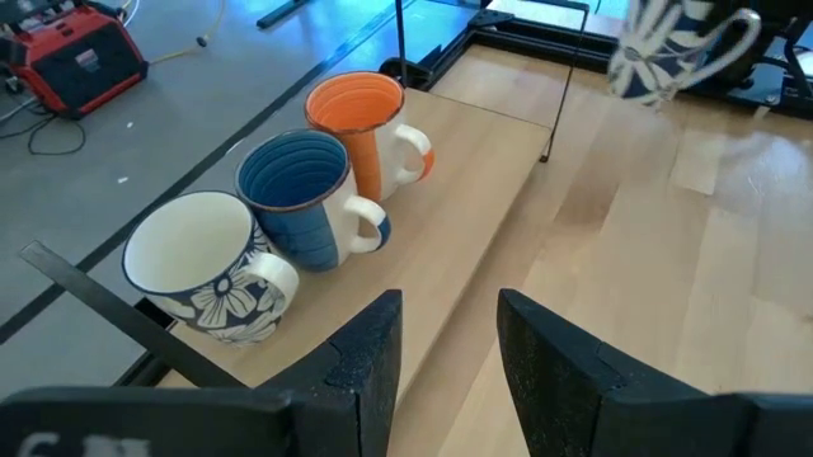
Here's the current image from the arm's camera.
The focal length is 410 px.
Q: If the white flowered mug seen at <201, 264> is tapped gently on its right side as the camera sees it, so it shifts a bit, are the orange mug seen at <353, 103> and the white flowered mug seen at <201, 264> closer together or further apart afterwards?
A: further apart
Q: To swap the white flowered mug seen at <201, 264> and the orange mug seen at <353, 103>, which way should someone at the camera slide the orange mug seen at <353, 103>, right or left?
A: left
